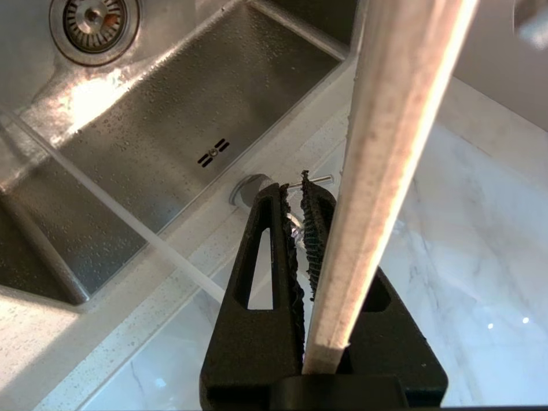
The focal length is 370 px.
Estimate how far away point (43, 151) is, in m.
0.509
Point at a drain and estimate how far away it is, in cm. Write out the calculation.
Pixel: (93, 24)
Opposite edges: (51, 32), (135, 32)
Size in the image = 135 - 51 = 84 px
True size ≈ 10.8 cm
Distance from the camera = focal length * true size / size in the image = 370 * 10.8 / 84 = 47.6 cm
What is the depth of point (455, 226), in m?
0.557
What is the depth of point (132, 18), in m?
0.484
